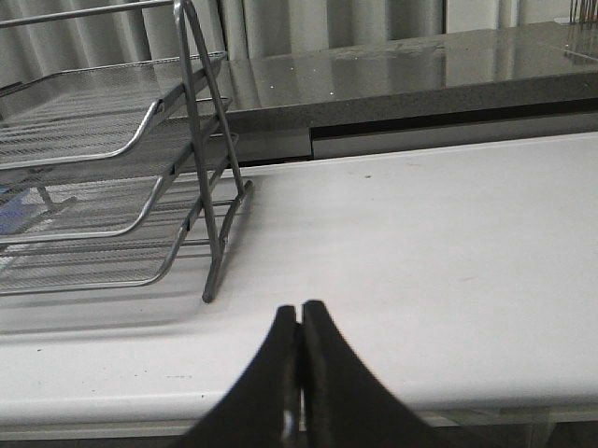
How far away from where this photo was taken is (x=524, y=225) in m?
0.502

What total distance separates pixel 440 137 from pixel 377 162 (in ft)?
0.365

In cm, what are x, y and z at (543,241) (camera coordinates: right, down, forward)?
(25.1, 2.8, 47.0)

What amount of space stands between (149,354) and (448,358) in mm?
244

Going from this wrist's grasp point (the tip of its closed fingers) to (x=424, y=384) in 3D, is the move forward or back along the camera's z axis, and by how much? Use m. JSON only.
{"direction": "forward", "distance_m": 0.214}

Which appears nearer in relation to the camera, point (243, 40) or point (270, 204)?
point (270, 204)

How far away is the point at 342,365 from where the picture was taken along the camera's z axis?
0.082 metres

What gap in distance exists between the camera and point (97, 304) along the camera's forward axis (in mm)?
468

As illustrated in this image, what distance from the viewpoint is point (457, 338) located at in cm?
36.5

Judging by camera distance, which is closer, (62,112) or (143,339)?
(143,339)

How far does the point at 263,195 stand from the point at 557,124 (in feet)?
1.527

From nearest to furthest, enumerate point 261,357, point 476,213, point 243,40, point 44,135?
point 261,357 < point 44,135 < point 476,213 < point 243,40

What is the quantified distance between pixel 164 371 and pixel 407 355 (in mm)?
194

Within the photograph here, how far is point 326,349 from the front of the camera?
0.088 meters

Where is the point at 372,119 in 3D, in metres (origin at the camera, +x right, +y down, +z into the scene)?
(0.119, -0.145, 0.718)

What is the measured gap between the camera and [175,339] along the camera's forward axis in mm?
407

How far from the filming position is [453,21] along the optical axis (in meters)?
1.223

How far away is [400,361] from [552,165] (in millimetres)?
425

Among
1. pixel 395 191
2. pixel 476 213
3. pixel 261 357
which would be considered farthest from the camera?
pixel 395 191

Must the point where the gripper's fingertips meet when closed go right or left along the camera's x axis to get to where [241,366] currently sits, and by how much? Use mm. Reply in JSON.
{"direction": "left", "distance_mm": 46}

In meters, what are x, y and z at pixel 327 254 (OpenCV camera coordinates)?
(0.034, 0.045, 0.500)

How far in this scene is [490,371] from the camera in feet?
1.094

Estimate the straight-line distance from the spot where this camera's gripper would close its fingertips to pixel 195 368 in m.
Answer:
0.286

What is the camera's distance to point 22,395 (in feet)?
1.213

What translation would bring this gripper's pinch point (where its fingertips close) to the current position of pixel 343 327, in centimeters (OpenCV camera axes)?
(3.7, 6.5, 27.7)

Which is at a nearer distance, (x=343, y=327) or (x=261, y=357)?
(x=261, y=357)

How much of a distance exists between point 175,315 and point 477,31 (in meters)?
1.124
